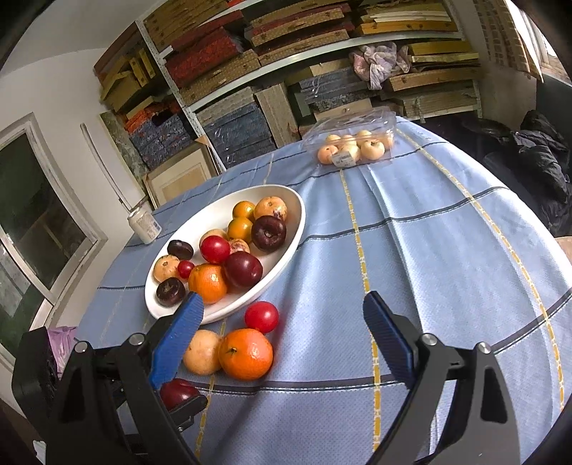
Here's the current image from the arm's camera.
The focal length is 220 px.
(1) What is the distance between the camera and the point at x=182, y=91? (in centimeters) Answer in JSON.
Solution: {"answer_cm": 106}
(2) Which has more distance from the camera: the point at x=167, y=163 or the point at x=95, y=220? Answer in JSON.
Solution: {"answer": "point at x=167, y=163"}
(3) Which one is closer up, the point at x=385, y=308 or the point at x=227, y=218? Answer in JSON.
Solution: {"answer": "point at x=385, y=308"}
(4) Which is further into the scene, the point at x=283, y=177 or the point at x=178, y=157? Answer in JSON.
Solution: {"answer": "point at x=178, y=157"}
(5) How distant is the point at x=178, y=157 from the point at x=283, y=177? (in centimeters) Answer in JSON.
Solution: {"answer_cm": 119}
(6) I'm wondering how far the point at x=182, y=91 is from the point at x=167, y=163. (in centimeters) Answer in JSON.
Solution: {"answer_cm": 54}
